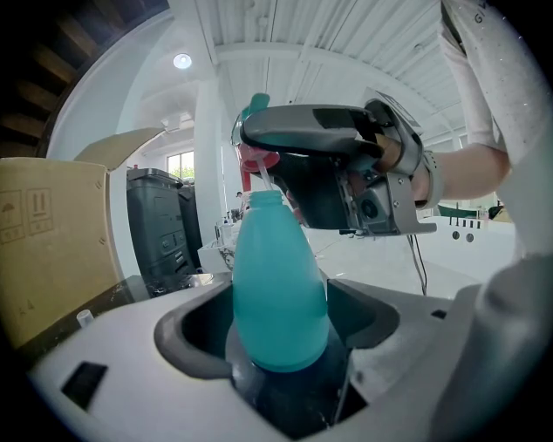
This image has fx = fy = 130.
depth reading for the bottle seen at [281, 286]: 3.6 inches
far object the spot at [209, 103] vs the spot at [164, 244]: the spot at [209, 103]
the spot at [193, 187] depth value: 49.6 inches
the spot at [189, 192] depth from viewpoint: 48.2 inches
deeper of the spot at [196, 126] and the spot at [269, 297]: the spot at [196, 126]
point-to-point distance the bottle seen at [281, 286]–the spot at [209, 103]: 68.9 inches
